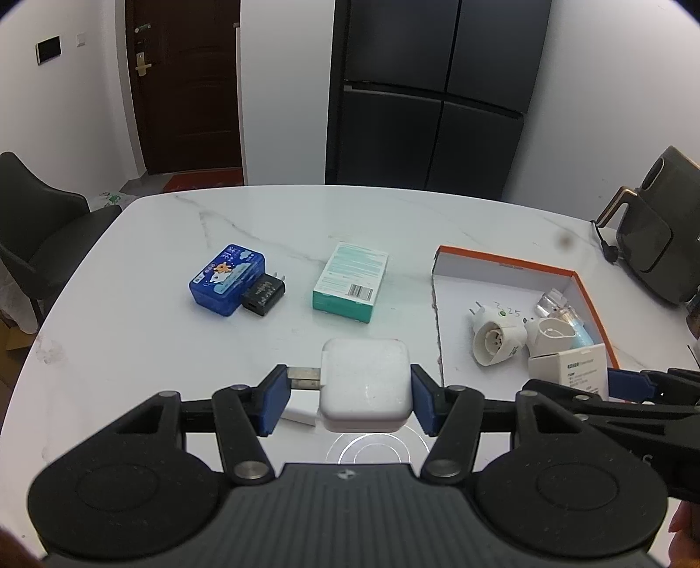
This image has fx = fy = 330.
[request] Which is smaller in the real world: the teal box at <350, 284> or the black adapter?
[reply] The black adapter
[request] The blue box at <228, 279> is where the teal box at <350, 284> has to end up. Which way does it move, left or right?
[reply] Left
[request] Is the white square charger thinner than 7 cm across? True or false?
[reply] True
[request] In image coordinates, must the blue box at <228, 279> move up or down to reach the white square charger?
[reply] Down
